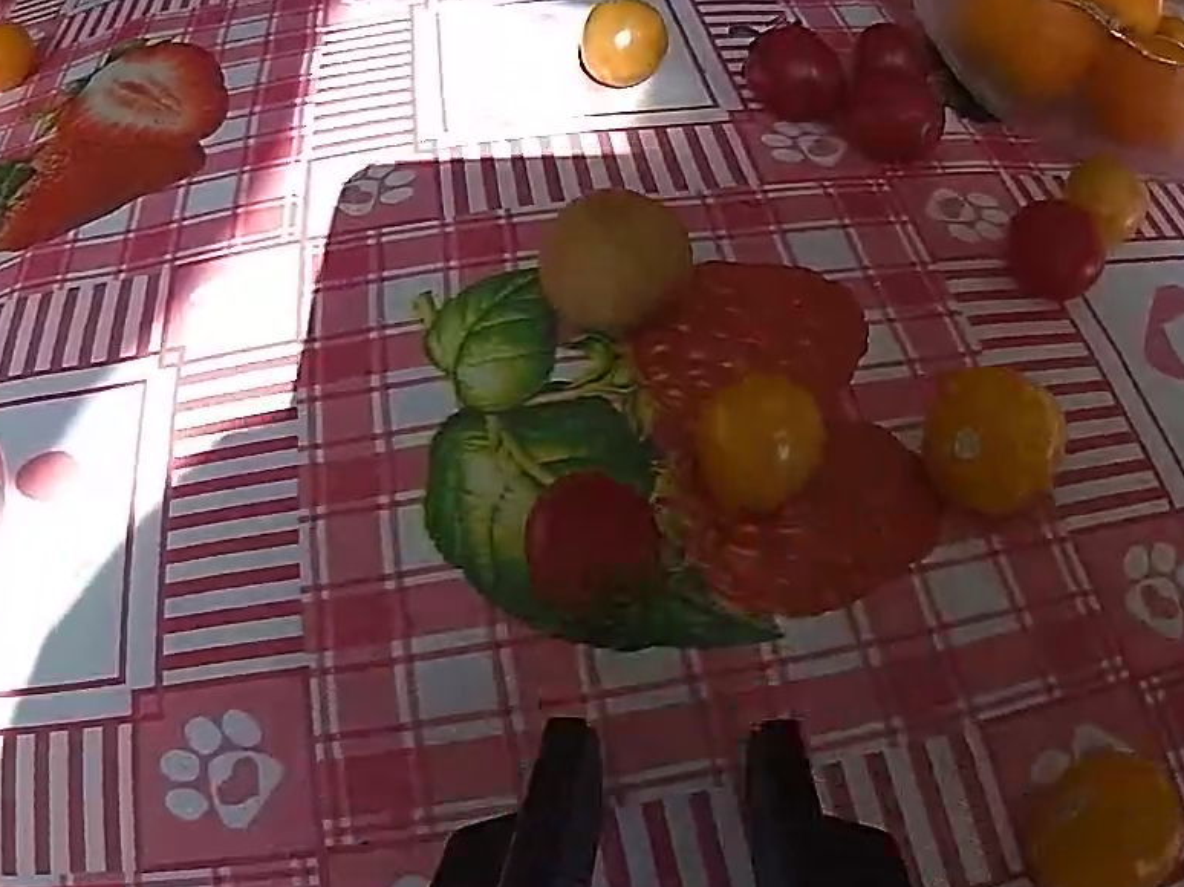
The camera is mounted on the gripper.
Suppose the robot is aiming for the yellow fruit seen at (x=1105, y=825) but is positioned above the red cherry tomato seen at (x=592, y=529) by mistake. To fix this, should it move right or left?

right

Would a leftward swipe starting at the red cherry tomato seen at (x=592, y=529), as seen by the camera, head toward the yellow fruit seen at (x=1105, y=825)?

no

